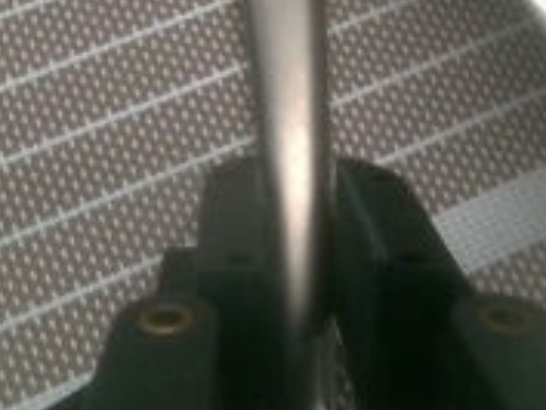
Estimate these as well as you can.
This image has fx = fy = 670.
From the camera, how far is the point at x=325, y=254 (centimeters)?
Roughly 9.3cm.
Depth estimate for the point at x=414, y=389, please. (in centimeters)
The camera is 7.7cm from the point at x=414, y=389.
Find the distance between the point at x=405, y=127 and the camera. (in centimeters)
Roughly 11.7cm.
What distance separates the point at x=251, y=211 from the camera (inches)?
It's about 3.3in away.
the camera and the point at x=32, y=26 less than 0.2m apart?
Yes.
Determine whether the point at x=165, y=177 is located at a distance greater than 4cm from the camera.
Yes.
